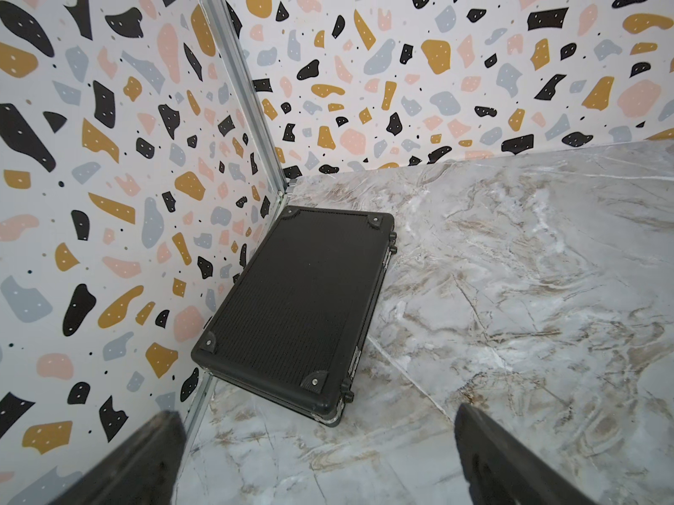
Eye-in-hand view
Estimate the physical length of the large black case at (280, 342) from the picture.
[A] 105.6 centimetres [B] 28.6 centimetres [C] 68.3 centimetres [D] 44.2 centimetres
B
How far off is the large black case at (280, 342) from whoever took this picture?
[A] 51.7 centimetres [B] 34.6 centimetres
B
